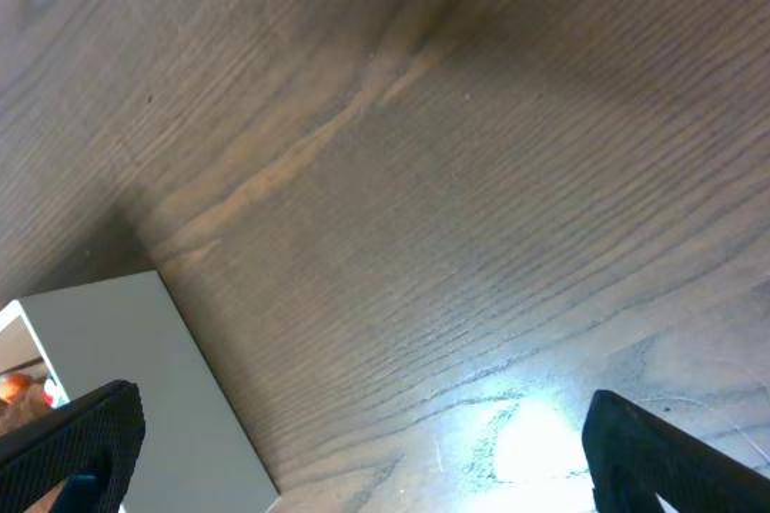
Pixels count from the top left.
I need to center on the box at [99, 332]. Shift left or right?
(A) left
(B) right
A
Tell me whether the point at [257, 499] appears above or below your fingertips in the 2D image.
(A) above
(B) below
B
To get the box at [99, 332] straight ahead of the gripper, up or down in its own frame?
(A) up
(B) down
B
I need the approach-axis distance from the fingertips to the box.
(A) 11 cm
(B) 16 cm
B
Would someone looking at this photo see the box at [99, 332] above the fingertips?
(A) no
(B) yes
B
